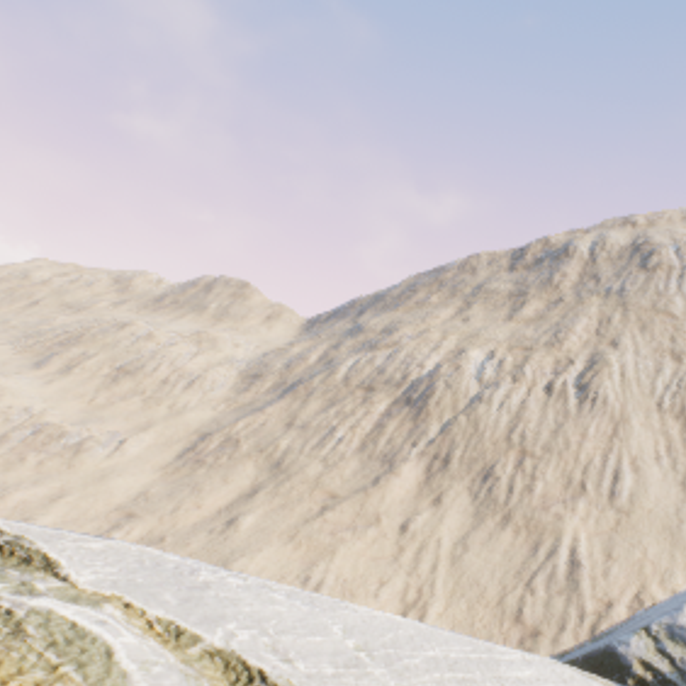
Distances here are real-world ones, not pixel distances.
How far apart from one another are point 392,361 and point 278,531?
83.1 feet

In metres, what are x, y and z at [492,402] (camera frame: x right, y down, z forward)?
(11.58, 4.68, 58.79)

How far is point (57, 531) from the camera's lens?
14.9m

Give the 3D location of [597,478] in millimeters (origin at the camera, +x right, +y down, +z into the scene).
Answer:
(16603, 8891, 48342)

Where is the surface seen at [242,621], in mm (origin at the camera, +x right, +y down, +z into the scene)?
(-1633, 4755, 13473)

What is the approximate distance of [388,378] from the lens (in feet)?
225

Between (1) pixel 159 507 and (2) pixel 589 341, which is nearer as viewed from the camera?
(1) pixel 159 507

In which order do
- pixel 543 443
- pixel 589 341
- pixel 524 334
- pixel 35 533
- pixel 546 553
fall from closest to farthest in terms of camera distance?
pixel 35 533
pixel 546 553
pixel 543 443
pixel 589 341
pixel 524 334

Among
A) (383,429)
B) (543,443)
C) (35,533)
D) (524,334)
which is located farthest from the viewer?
(524,334)

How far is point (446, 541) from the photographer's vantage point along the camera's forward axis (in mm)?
45980

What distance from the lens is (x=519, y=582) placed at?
1619 inches

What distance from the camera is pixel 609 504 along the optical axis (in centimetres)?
4598

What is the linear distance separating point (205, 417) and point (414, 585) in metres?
35.9

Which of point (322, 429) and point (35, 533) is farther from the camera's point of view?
point (322, 429)

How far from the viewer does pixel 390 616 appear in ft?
48.7

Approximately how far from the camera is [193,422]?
2868 inches

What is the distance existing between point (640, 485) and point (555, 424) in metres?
9.13

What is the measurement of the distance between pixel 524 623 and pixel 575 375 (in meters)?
27.0

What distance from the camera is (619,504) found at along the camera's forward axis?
45.8 m

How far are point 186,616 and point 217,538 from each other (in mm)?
37512

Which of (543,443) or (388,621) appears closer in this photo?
(388,621)

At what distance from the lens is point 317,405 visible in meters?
68.0

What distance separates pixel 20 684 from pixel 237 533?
38.6 metres
